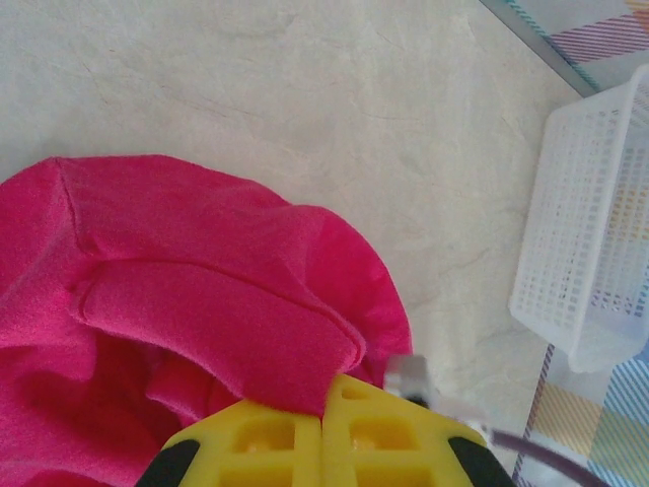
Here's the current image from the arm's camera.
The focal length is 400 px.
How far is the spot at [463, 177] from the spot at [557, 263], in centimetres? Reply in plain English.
distance from the spot at [463, 177] to the spot at [557, 263] is roughly 15.8 cm
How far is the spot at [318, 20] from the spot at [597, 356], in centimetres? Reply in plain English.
distance from the spot at [318, 20] to the spot at [597, 356] is roughly 52.7 cm
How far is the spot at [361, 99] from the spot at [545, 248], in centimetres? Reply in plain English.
distance from the spot at [361, 99] to the spot at [545, 248] is roughly 31.2 cm
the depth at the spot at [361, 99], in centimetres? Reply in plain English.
The distance from the camera to the spot at [361, 99] is 34.4 cm.
